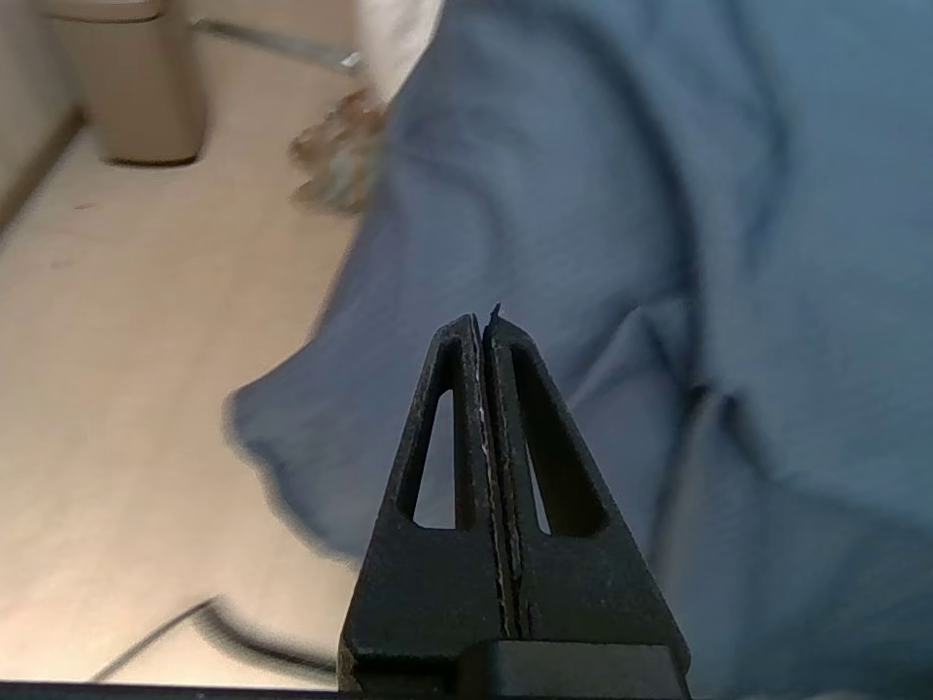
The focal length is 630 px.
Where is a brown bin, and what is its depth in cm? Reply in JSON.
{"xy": [123, 35], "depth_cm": 99.3}
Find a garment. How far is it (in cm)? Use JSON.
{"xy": [723, 181], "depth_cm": 32.5}
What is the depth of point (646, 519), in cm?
32.0
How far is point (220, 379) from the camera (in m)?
1.01
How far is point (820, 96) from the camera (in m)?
0.39
